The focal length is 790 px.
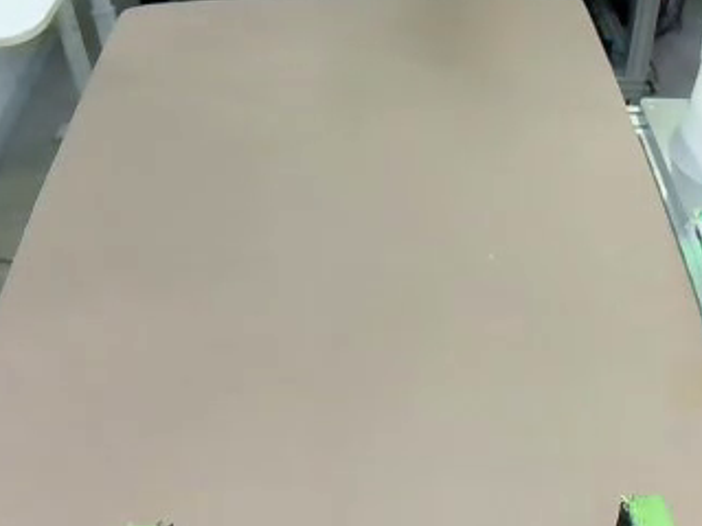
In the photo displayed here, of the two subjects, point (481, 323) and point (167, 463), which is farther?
point (481, 323)

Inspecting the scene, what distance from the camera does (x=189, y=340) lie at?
24.74 inches

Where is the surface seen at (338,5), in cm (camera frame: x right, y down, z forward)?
(-1.4, -33.6, 99.5)

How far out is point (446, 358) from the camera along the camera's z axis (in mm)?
604

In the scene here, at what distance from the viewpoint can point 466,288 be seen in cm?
65.3

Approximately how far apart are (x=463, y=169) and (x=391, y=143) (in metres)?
0.082

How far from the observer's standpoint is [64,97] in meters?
2.579

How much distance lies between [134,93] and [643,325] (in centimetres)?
60.6

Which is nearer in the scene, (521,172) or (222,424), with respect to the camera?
(222,424)

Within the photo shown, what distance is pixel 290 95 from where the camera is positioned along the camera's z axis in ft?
2.813

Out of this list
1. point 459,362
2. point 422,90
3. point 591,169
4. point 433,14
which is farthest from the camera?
point 433,14

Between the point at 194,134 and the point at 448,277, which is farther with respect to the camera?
the point at 194,134

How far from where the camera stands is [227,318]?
0.643 m

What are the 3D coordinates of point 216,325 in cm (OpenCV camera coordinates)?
(-11.0, 5.0, 63.9)

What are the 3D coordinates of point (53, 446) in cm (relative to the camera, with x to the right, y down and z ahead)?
(-22.6, 13.7, 56.2)

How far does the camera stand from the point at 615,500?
0.512 metres

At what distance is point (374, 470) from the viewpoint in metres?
0.540

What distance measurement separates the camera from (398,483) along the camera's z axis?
532 millimetres

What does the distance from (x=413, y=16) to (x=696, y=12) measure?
2.350 meters

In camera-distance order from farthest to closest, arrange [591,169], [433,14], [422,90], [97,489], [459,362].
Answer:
[433,14], [422,90], [591,169], [459,362], [97,489]

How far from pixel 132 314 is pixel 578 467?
0.379 metres

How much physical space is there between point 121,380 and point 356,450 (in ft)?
0.646

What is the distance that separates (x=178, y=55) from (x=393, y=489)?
0.623 metres
